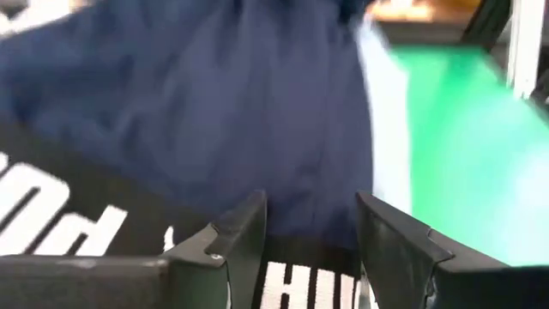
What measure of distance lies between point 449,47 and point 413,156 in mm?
263

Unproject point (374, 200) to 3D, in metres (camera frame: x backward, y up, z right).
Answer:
(-0.096, -0.015, 0.034)

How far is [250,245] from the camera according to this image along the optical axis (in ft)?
0.263

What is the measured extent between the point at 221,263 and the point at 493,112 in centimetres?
37.2

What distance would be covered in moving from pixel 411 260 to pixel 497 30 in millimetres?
461

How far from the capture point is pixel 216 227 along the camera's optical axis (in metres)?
0.074

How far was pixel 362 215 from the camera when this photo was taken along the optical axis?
96 mm

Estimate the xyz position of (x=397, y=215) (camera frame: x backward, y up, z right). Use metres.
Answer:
(-0.083, -0.017, 0.036)

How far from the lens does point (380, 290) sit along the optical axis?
0.083m

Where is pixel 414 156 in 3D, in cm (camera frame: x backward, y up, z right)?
(-26.4, 0.1, 13.2)

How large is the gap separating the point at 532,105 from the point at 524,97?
0.048 ft

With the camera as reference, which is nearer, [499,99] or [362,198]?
[362,198]

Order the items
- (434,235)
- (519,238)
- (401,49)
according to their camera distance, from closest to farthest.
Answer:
(434,235), (519,238), (401,49)

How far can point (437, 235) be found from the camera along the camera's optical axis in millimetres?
70

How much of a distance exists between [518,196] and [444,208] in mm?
71

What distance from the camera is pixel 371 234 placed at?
0.088 m

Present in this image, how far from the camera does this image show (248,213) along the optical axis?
84mm

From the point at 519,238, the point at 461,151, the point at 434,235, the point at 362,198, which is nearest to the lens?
the point at 434,235

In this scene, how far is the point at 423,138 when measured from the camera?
0.281 metres

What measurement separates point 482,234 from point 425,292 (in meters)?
0.194

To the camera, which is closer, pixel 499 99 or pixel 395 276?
pixel 395 276

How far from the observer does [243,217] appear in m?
0.080

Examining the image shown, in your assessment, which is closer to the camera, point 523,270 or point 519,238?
point 523,270
